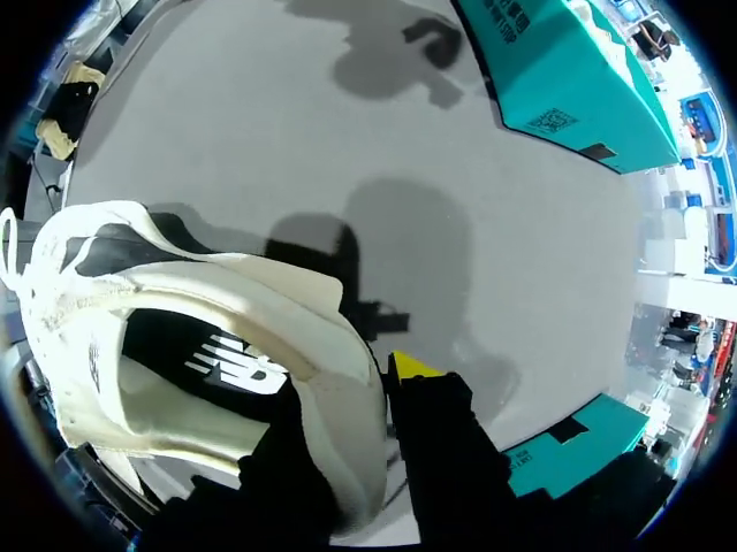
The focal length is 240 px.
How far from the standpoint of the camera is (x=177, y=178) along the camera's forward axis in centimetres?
15.9

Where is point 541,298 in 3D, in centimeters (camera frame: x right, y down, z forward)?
(17.5, 3.5, 21.0)

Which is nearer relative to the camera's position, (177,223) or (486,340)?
(177,223)

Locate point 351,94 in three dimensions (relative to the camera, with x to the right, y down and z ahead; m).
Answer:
(-0.019, -0.148, 0.175)

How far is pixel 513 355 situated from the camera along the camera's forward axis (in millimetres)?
210

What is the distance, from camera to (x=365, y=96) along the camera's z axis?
17.6cm

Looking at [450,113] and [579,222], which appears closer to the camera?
[450,113]

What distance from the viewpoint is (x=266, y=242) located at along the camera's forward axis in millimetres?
175

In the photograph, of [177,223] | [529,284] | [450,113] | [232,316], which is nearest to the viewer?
[232,316]

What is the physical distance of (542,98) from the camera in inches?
5.23

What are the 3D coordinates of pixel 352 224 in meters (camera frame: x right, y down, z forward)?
(-0.016, -0.030, 0.182)

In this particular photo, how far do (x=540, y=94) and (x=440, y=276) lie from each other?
0.616 feet

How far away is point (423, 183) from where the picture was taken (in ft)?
0.613

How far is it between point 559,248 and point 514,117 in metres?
0.145

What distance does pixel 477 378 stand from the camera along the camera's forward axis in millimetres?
206

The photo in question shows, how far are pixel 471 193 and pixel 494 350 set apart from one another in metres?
0.148

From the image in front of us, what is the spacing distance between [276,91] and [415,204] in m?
0.162

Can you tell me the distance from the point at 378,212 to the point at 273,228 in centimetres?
8.2

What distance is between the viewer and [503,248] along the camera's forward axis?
0.656 feet

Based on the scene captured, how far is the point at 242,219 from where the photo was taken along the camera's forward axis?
0.561 ft

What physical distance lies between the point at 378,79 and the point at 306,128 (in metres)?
0.082

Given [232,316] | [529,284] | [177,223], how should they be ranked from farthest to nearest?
[529,284], [177,223], [232,316]

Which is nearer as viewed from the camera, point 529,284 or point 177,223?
point 177,223
